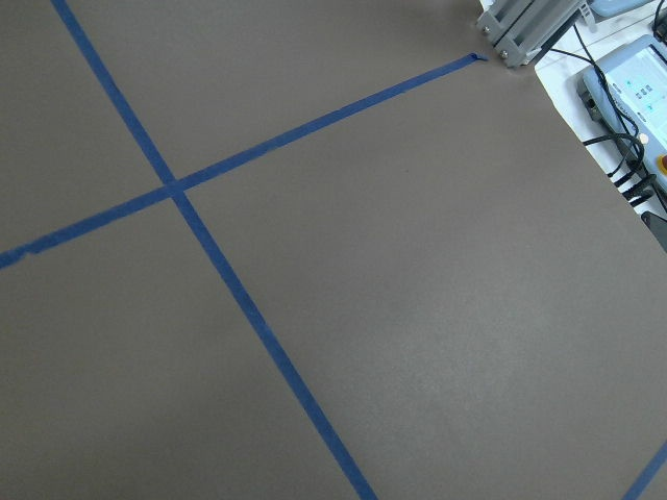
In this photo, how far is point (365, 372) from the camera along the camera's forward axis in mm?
351

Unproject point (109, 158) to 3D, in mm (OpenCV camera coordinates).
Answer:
(-161, -64, 346)

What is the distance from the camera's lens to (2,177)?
1.044 feet

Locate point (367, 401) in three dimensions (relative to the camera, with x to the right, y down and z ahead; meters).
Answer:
(0.023, 0.110, 0.344)

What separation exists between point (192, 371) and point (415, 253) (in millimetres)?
197

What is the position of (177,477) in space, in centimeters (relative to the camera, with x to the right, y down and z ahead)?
(-9.5, 13.9, 29.1)

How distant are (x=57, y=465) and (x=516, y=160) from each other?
1.459 ft

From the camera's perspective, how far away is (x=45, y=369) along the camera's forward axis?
0.288 metres

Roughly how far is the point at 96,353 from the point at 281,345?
0.118 meters

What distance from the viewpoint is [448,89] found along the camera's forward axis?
47.9 centimetres

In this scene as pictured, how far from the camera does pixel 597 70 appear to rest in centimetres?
69.6

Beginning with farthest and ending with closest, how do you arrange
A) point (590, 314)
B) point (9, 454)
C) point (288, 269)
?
point (590, 314) → point (288, 269) → point (9, 454)

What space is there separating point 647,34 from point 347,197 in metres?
0.689

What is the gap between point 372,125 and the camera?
43.2 centimetres

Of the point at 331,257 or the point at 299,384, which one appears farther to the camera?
the point at 331,257

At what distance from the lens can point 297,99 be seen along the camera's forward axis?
0.416 metres

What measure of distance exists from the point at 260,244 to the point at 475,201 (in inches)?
8.08

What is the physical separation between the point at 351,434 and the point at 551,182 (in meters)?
0.317

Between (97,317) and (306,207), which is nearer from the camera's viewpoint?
(97,317)

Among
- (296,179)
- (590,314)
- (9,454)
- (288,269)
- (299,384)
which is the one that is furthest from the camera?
(590,314)

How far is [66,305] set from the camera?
30.4cm

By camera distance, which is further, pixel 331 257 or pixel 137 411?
pixel 331 257

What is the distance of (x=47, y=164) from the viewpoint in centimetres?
33.0
